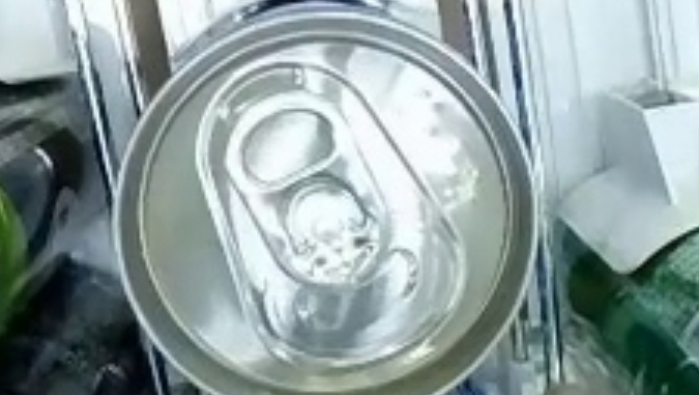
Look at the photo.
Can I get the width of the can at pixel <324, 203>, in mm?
51 mm
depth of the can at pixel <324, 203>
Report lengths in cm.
13.3 cm
